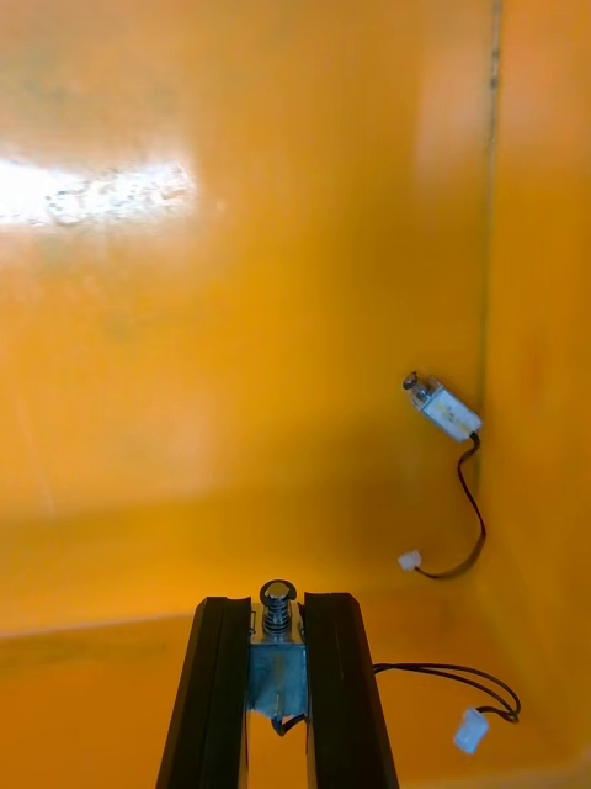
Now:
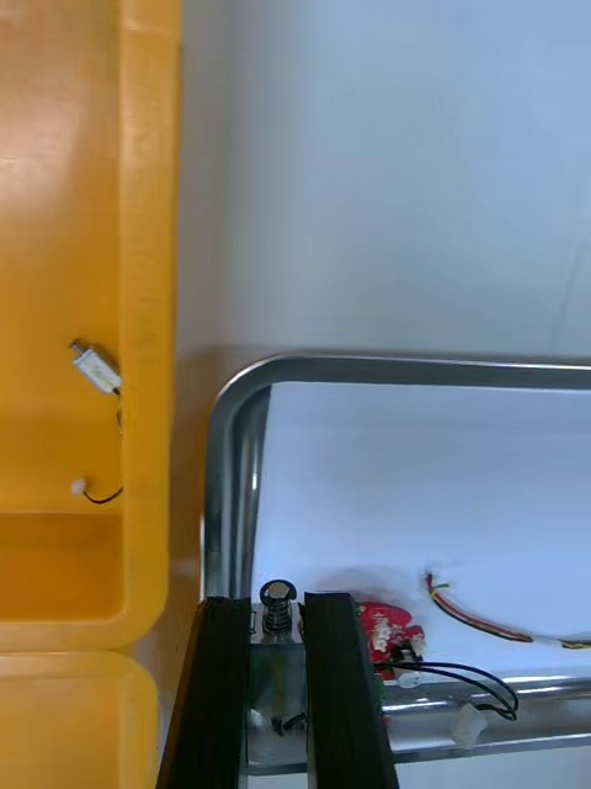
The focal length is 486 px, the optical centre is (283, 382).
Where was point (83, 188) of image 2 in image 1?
[417, 158]
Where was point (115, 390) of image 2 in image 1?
[472, 435]
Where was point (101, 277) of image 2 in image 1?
[441, 284]
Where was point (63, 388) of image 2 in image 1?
[389, 442]
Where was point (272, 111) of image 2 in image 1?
out of view
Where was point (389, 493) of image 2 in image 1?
out of view
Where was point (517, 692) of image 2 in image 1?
out of view
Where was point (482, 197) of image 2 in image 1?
out of view
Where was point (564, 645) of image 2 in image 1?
out of view
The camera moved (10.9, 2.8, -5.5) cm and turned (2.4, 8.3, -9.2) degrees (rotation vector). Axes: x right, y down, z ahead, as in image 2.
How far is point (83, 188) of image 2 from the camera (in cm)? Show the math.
In image 1: (417, 158)
Lens distortion: small
With the camera's turn undone = (417, 158) rotated by (-2.4, -8.3, 9.2) degrees = (373, 206)
Disparity in x = 373 − 83 = 290 px
Pixels from centre = 373 − 283 = 90 px
Depth = (focal length × move right − pixels from centre × move ahead) ÷ disparity = (486 × 10.9 − 90 × (-5.5)) ÷ 290 = (5297.4 − (-495)) ÷ 290 = 5792.4 ÷ 290 = 20.0 cm
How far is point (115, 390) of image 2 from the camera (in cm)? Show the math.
In image 1: (472, 435)
Lens distortion: small
With the camera's turn undone = (472, 435) rotated by (-2.4, -8.3, 9.2) degrees = (384, 476)
Disparity in x = 384 − 115 = 269 px
Pixels from centre = 384 − 283 = 101 px
Depth = (focal length × move right − pixels from centre × move ahead) ÷ disparity = (486 × 10.9 − 101 × (-5.5)) ÷ 269 = (5297.4 − (-555.5)) ÷ 269 = 5852.9 ÷ 269 = 21.8 cm
